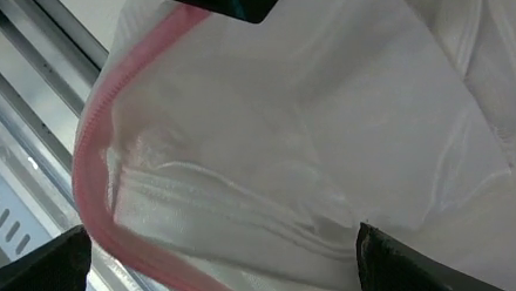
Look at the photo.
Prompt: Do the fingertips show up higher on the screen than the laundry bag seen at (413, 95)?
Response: No.

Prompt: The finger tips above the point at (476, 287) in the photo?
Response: Yes.

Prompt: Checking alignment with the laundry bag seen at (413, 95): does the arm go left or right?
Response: Right.

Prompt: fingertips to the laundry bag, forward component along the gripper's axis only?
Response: 0.063 metres.

